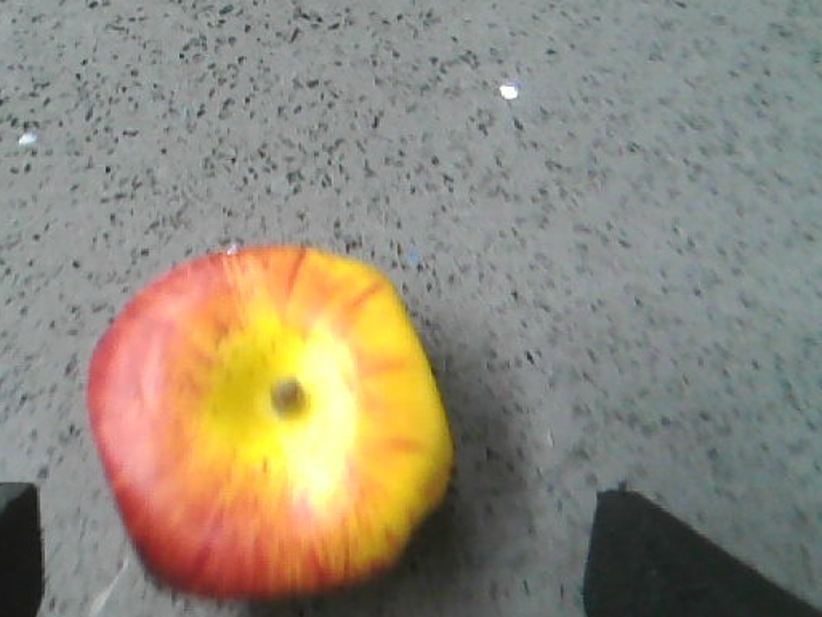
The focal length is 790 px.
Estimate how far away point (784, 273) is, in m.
0.224
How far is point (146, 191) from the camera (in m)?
0.216
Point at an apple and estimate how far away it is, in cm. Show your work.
Location: (271, 436)
Endpoints: (215, 254), (322, 590)
Apparent span = sqrt((322 - 215)^2 + (590 - 254)^2) = 353 px
Physical span: about 6.4 cm
Distance = focal length * physical span / apparent span = 790 * 6.4 / 353 = 14.3 cm
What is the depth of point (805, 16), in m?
0.250
